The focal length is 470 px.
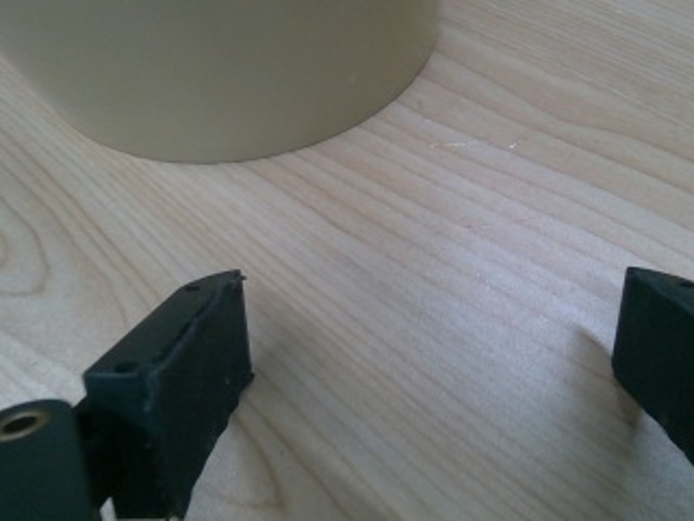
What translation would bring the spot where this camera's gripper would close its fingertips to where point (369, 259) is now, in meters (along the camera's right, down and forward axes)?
(-0.013, -0.009, 0.003)

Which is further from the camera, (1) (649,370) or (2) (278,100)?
(2) (278,100)

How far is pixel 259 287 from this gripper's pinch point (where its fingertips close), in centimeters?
4.0

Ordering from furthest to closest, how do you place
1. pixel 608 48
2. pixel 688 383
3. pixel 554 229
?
pixel 608 48 → pixel 554 229 → pixel 688 383

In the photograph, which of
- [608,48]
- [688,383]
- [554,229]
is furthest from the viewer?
[608,48]

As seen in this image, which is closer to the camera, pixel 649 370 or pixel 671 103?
pixel 649 370

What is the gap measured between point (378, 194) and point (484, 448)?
0.066 meters

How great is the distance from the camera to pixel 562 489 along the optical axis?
0.086m

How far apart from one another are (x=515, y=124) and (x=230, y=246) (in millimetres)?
86

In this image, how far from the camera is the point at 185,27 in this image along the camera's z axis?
9.5cm

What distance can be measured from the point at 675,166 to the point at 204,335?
127 mm

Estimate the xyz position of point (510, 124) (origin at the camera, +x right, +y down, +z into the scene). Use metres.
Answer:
(0.047, -0.039, 0.132)

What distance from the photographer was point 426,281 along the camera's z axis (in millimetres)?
110

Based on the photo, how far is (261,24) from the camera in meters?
0.098

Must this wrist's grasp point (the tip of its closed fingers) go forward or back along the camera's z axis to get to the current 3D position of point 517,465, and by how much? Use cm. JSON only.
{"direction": "back", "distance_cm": 2.2}

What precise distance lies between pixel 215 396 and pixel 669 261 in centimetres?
10.6

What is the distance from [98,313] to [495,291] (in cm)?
9.2

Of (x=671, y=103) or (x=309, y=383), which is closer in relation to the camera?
(x=309, y=383)

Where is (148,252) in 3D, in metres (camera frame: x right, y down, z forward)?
(-0.048, -0.002, 0.120)

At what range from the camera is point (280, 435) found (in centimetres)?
9.6

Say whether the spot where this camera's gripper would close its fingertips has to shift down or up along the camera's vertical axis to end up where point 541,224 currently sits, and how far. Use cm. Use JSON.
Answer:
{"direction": "up", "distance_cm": 1.8}

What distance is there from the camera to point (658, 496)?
8.4 centimetres

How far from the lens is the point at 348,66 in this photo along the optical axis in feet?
0.385

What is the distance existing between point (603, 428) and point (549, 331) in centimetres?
2.2

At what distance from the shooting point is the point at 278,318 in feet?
0.357

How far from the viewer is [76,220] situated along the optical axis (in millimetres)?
127

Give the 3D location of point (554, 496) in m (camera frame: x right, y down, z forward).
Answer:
(0.040, 0.045, 0.086)
